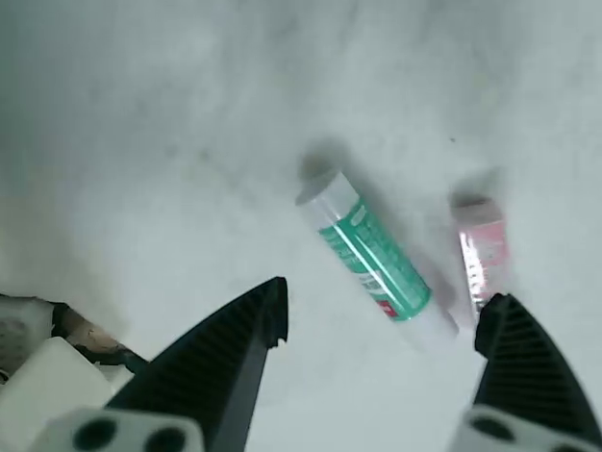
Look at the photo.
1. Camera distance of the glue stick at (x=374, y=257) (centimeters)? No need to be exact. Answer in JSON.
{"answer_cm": 16}
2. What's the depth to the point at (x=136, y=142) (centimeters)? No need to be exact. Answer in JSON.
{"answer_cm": 17}
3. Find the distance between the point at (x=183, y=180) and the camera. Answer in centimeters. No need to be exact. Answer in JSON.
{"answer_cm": 17}
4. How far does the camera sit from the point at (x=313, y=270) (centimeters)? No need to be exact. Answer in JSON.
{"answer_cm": 18}
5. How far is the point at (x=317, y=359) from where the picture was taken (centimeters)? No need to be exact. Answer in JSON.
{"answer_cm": 20}
